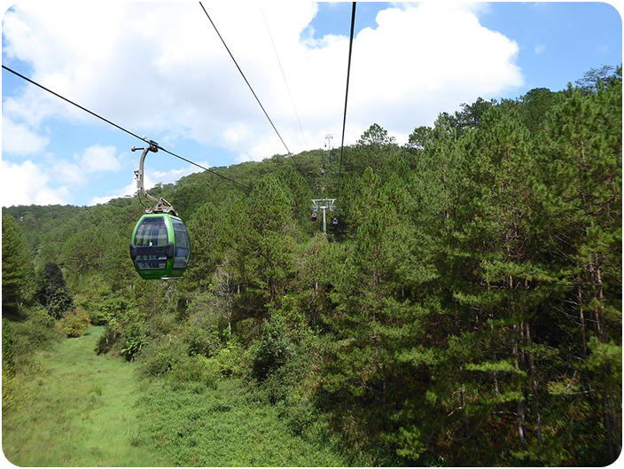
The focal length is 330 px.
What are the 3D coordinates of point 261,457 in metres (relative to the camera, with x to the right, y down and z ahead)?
(-2.47, 10.82, 15.85)

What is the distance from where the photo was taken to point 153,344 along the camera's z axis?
3241cm

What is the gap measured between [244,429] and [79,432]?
9365mm

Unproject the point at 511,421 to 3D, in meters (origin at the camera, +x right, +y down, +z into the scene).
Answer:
(7.96, 7.45, 13.04)

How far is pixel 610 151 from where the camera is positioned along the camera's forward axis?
7.83 meters

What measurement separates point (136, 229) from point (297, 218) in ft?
97.3

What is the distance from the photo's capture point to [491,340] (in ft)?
37.1

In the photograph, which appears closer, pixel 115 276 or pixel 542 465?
pixel 542 465

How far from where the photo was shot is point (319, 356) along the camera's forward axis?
22844 mm

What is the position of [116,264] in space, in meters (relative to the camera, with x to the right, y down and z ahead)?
(-29.95, 4.62, 50.16)

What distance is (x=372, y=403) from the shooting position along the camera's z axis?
56.8ft

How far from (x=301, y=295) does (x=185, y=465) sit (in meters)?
12.1

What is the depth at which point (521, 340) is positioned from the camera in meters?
10.5

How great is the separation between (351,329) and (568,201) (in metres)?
11.0

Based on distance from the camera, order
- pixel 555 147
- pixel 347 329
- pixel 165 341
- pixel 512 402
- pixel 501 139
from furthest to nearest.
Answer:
pixel 165 341 → pixel 347 329 → pixel 512 402 → pixel 501 139 → pixel 555 147

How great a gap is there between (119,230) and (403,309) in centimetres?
7937

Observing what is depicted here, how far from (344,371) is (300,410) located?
4.40 metres

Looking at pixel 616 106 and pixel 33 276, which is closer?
pixel 616 106

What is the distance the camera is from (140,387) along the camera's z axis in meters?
25.9

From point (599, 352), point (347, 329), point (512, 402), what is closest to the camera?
point (599, 352)

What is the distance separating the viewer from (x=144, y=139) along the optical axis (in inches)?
289

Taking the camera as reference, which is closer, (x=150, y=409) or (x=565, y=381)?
(x=565, y=381)

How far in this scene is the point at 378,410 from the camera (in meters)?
16.6
